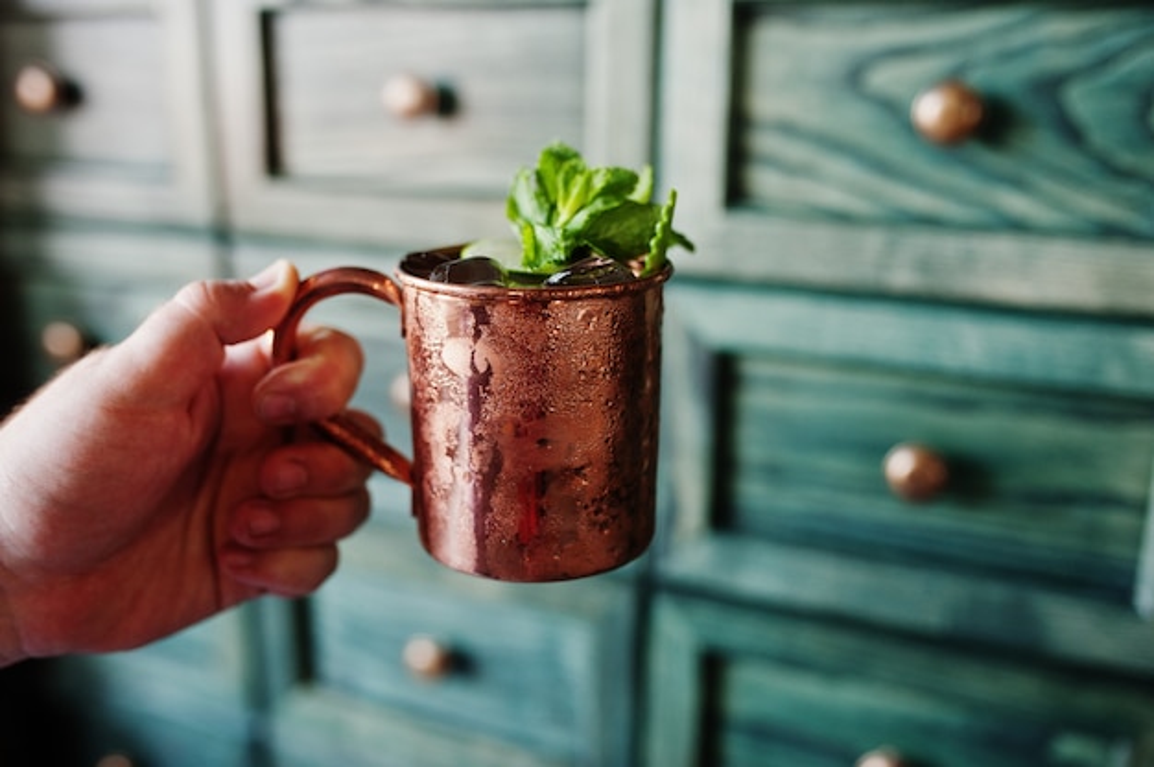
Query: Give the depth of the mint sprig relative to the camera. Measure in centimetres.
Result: approx. 52.4 cm
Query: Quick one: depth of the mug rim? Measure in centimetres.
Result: approx. 49.3 cm
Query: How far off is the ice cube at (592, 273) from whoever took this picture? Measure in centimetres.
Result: approx. 50.6 cm
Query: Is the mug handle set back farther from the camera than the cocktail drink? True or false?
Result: true
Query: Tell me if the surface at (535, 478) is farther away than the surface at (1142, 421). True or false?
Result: false
